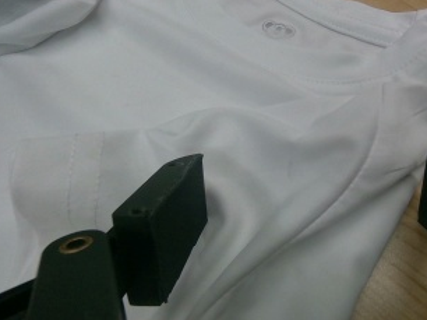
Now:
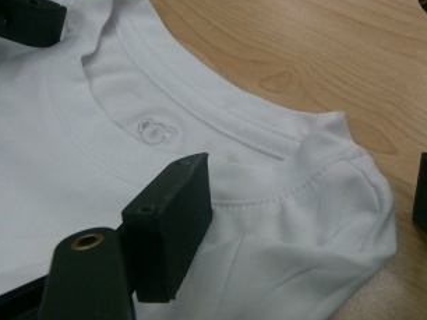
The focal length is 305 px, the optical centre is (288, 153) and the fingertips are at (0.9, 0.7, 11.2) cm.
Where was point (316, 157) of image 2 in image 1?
[419, 40]
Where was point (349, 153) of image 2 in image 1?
out of view
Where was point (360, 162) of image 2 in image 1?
out of view
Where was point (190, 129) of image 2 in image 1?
[306, 27]
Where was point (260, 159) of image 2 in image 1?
[368, 47]
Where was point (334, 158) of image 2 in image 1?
out of view
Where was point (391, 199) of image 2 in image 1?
out of view
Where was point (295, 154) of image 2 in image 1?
[399, 41]
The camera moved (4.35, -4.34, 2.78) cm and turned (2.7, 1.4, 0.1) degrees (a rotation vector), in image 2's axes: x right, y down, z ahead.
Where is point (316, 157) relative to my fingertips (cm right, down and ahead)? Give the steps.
Same point in image 1: (419, 40)
Lens distortion: small
Corrected for the turn = (419, 40) rotated by (-2.7, -1.4, -0.1) degrees = (408, 57)
Shift in y = 57 − 157 = -100 px
Pixels from centre = 57 − 153 = -96 px
Depth = (focal length × move down − pixels from centre × move ahead) ÷ shift = (305 × (-4.34) − (-96) × 2.78) ÷ (-100) = (-1323.7 − (-266.88)) ÷ (-100) = -1056.82 ÷ (-100) = 10.6 cm
Right of the camera = (x − centre x) × depth ÷ focal length = (316 − 288) × 10.6 ÷ 305 = 1.0 cm
Down from the camera = (y − centre y) × depth ÷ focal length = (157 − 153) × 10.6 ÷ 305 = 0.1 cm
From the fingertips = (right, down, depth) − fingertips = (1.0, 0.1, 10.6) − (0.9, 0.7, 11.2) = (0.1, -0.6, -0.6) cm
Between the fingers? yes
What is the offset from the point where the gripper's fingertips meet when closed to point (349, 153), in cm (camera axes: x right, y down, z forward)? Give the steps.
Same point in image 1: out of view, so can't triangulate
Depth by eye ≈ 9.7 cm
Right of the camera = (x − centre x) × depth ÷ focal length = (349 − 288) × 9.7 ÷ 305 = 1.9 cm
Down from the camera = (y − centre y) × depth ÷ focal length = (153 − 153) × 9.7 ÷ 305 = 0.0 cm
From the fingertips = (right, down, depth) − fingertips = (1.9, 0.0, 9.7) − (0.9, 0.7, 11.2) = (1.0, -0.7, -1.5) cm
Between the fingers? maybe
